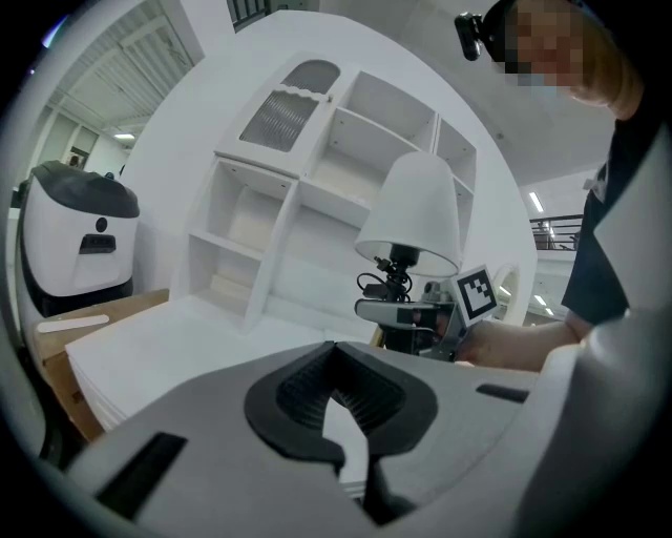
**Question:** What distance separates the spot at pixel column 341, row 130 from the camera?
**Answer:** It's about 0.519 metres away.

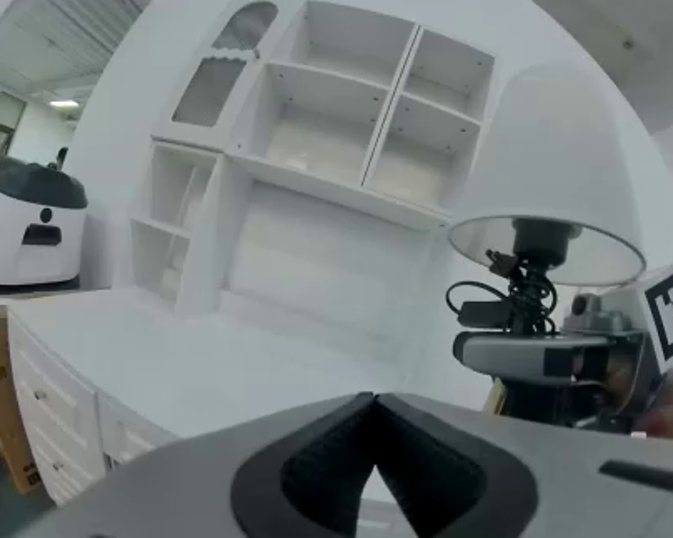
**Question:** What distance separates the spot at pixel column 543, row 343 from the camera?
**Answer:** It's about 0.126 metres away.

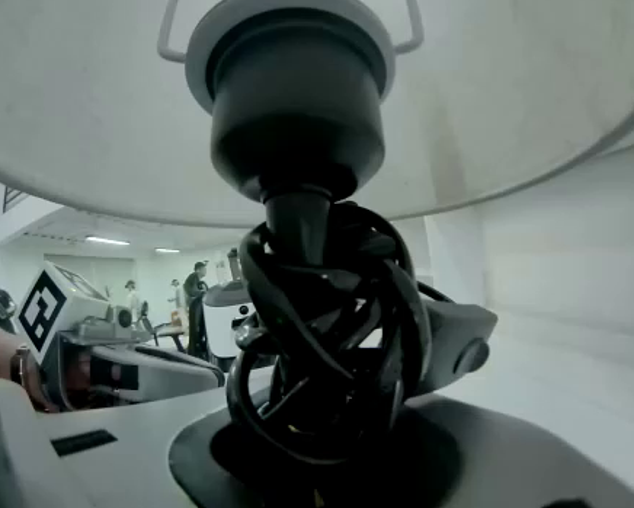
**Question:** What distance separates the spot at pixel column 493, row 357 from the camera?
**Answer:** It's about 0.501 metres away.

